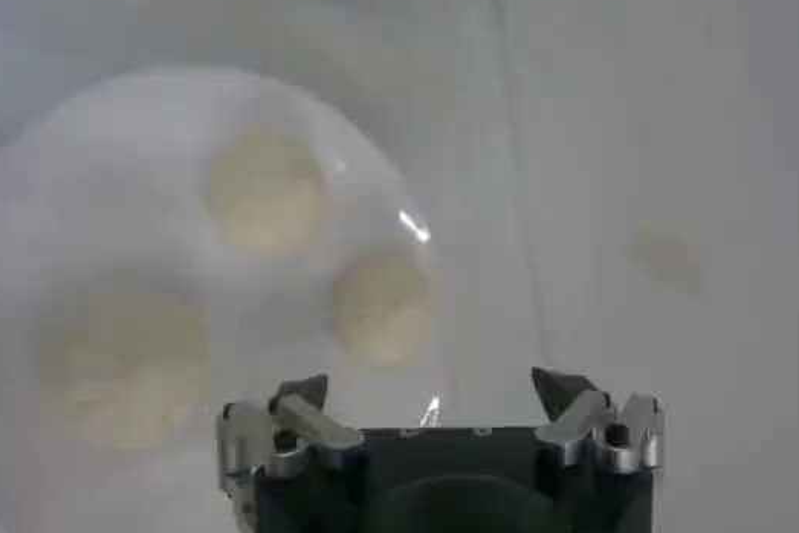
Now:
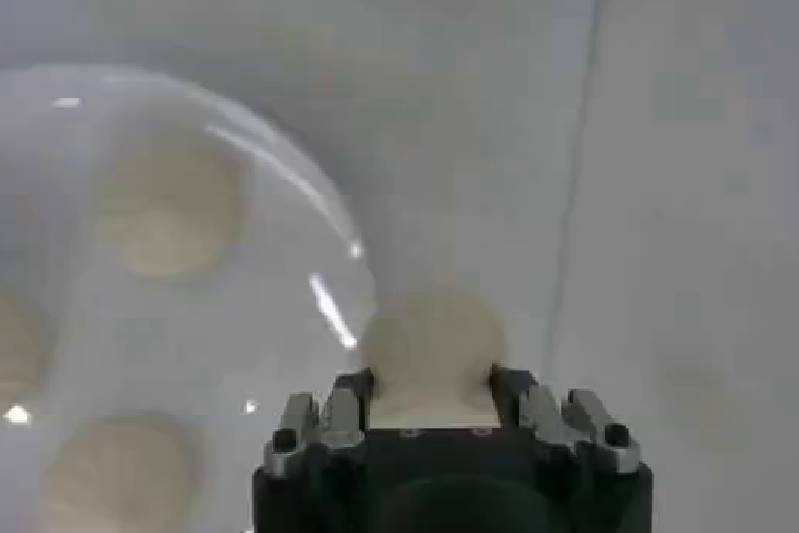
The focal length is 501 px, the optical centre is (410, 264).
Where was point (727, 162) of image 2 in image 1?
[630, 108]
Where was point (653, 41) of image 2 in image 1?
[544, 41]
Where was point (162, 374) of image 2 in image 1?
[289, 360]
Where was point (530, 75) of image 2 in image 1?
[464, 76]
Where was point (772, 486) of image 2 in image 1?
[730, 299]
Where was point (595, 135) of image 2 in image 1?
[515, 116]
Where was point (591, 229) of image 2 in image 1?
[536, 185]
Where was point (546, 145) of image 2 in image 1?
[487, 128]
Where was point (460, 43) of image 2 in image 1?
[416, 55]
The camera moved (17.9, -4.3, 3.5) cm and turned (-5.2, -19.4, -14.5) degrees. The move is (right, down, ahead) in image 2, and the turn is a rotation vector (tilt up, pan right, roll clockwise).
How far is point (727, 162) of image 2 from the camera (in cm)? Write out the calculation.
Match in image 1: (630, 108)
Lens distortion: small
Without the rotation = (630, 108) rotated by (5.2, 19.4, 14.5) degrees = (945, 111)
Disparity in x = 945 - 727 = 218 px
Pixels from centre = 945 - 410 = 535 px
Depth = (focal length × move right - pixels from centre × move ahead) / disparity = (501 × 17.9 - 535 × 3.5) / 218 = (8967.9 - 1872.5) / 218 = 7095.4 / 218 = 32.5 cm
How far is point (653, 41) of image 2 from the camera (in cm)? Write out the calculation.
Match in image 1: (544, 41)
Lens distortion: small
Without the rotation = (544, 41) rotated by (5.2, 19.4, 14.5) degrees = (841, 9)
Disparity in x = 841 - 653 = 188 px
Pixels from centre = 841 - 410 = 431 px
Depth = (focal length × move right - pixels from centre × move ahead) / disparity = (501 × 17.9 - 431 × 3.5) / 188 = (8967.9 - 1508.5) / 188 = 7459.4 / 188 = 39.7 cm
